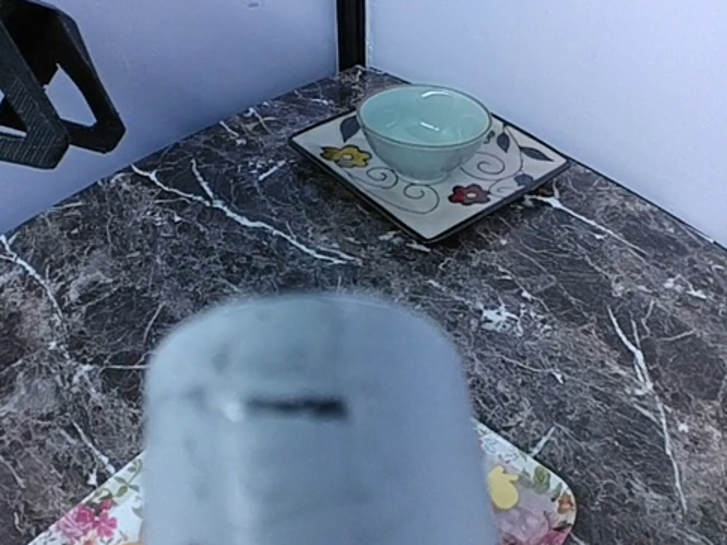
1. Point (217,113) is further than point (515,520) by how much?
36.6 centimetres.
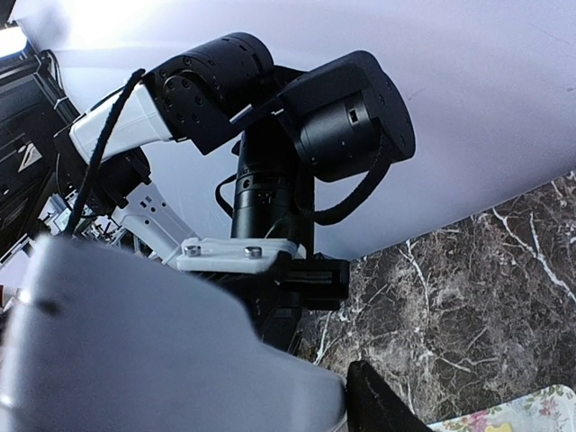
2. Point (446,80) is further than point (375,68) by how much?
23.1 centimetres.
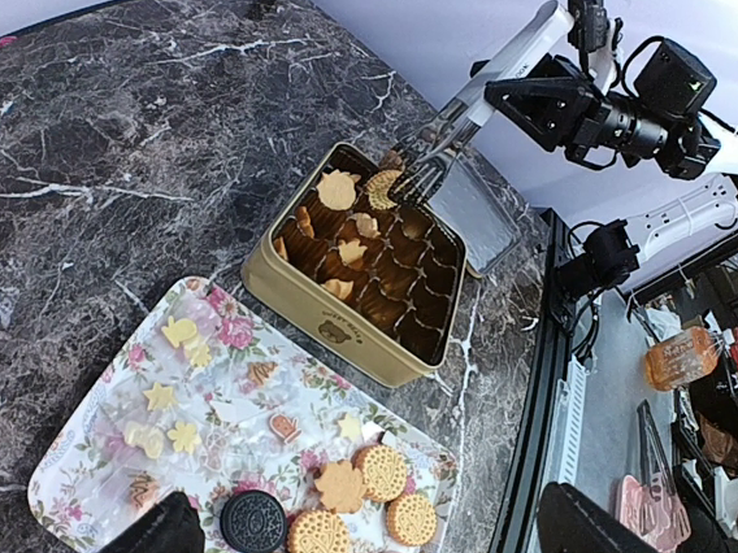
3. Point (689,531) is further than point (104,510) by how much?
27.0 centimetres.
